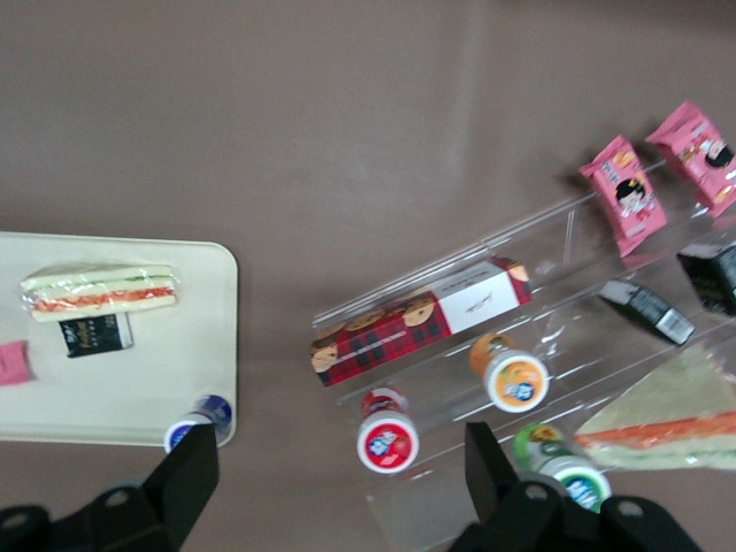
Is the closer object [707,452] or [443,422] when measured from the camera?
[707,452]

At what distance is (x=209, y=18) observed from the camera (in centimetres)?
51.8

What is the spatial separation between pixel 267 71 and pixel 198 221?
7.81 inches

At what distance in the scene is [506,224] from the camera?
21.67 inches

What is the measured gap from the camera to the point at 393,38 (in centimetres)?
52.3

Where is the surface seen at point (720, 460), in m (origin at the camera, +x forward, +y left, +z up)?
(0.346, -0.274, -0.145)

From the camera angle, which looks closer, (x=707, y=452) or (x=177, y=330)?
(x=707, y=452)

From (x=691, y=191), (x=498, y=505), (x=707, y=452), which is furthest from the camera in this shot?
(x=691, y=191)

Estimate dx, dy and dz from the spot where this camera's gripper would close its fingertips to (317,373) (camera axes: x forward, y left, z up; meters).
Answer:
(0.301, 0.047, -0.046)

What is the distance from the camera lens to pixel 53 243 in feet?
1.764

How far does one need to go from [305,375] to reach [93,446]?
0.292 meters

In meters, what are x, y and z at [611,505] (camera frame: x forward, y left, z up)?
(0.092, -0.050, -0.048)

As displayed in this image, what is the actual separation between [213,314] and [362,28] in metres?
0.392

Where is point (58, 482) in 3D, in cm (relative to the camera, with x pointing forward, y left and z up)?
(57.4, 41.2, -27.0)

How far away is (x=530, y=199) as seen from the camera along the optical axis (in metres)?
0.547

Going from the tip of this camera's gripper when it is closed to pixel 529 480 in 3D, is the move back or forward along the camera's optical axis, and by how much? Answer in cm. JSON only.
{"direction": "back", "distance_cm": 5.3}

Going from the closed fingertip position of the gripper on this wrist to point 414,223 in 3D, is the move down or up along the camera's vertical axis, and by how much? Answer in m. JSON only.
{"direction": "up", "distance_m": 0.119}

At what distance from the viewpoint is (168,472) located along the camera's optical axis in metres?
0.110

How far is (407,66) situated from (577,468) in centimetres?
45.8

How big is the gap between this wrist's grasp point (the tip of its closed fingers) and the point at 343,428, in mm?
447

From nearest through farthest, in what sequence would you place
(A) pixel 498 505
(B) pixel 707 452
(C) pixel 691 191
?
(A) pixel 498 505 < (B) pixel 707 452 < (C) pixel 691 191

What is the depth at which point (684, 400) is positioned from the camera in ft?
1.204

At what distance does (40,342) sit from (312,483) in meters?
0.390

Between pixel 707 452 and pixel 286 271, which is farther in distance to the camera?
pixel 286 271

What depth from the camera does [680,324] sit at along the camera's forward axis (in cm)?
42.4

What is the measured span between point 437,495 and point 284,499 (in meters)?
0.204

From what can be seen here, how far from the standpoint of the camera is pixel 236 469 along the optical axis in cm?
58.0
